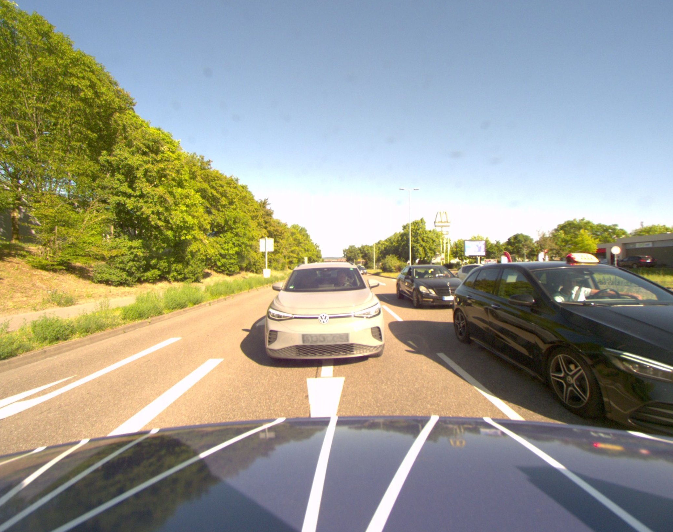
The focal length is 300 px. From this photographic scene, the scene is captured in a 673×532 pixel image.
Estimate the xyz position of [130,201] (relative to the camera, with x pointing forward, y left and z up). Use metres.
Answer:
(13.90, 9.65, 3.03)

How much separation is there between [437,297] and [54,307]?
13071 mm

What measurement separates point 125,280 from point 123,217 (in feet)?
10.1

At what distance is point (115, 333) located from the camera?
7.45m

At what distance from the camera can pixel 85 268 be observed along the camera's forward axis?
13.2m

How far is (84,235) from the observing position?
14.7 metres

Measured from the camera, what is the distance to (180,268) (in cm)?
1898

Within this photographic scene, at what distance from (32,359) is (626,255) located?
60617 millimetres

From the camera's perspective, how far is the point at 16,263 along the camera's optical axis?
494 inches

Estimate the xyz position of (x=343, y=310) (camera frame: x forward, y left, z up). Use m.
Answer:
(4.50, -0.11, -0.67)

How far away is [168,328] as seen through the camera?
865cm

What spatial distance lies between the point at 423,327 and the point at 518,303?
348 centimetres

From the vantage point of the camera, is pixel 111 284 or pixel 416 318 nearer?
pixel 416 318

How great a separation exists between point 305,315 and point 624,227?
84434 millimetres

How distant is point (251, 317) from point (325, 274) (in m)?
5.11

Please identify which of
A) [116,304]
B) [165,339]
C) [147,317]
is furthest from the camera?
[116,304]

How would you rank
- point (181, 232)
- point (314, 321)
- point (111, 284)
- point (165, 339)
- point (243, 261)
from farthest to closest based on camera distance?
point (243, 261) > point (181, 232) > point (111, 284) > point (165, 339) > point (314, 321)

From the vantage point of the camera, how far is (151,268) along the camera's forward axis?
16.9m

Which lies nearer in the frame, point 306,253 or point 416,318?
point 416,318

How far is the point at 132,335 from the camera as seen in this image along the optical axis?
7841 mm

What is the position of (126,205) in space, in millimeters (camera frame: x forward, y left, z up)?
(13331, 9413, 2713)

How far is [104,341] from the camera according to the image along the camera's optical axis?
6.92 meters

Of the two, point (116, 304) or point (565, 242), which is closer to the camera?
point (116, 304)
